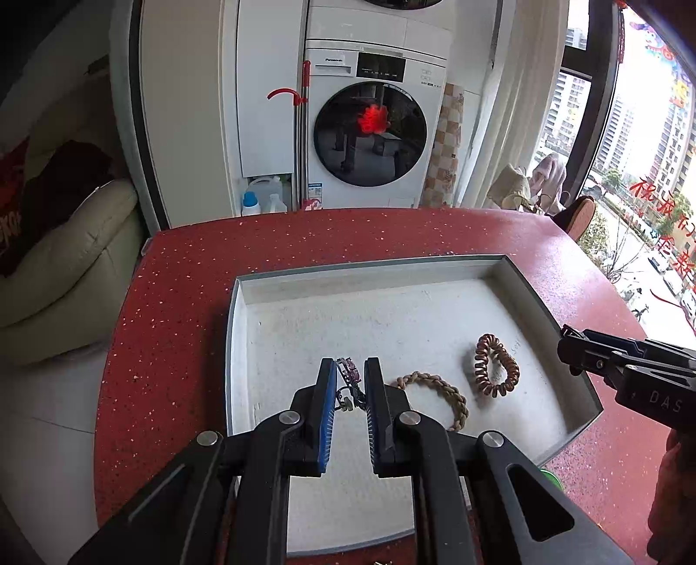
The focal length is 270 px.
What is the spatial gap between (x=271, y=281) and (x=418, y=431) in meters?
0.188

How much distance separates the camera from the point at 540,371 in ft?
0.680

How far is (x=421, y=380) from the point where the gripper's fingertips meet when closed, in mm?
90

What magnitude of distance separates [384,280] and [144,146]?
868mm

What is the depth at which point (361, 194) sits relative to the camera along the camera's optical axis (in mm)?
1189

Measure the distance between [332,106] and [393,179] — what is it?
451 millimetres

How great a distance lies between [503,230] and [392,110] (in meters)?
0.845

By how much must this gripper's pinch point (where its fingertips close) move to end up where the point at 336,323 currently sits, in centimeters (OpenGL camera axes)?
(-1.2, 1.2, -10.2)

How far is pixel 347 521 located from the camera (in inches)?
4.97

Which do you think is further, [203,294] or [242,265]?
[242,265]

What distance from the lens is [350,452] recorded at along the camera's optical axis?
0.159 meters

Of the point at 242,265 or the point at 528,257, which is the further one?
the point at 528,257

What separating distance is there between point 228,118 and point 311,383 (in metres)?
0.897

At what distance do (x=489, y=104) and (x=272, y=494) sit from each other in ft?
5.407

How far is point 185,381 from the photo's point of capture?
0.184 m

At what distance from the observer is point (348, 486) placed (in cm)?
14.3

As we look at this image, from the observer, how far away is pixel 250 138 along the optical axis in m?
0.903

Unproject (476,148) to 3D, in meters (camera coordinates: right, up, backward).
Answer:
(0.684, 0.807, -1.182)

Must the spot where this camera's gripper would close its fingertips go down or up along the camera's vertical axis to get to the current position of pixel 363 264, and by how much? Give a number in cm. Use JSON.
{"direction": "up", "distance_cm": 6.4}

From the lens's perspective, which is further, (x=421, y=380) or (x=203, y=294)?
(x=203, y=294)

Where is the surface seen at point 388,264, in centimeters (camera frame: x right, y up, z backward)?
(3.5, 3.0, -24.7)

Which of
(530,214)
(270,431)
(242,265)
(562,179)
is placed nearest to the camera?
(270,431)

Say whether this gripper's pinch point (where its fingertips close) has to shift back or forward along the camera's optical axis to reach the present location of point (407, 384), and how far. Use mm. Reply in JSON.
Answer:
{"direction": "forward", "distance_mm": 64}

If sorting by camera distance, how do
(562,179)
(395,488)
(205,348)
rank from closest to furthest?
(395,488) < (205,348) < (562,179)

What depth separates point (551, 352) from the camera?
213 mm

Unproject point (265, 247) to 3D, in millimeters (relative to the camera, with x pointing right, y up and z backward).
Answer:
(-102, 60, -305)

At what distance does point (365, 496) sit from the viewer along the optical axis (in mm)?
139
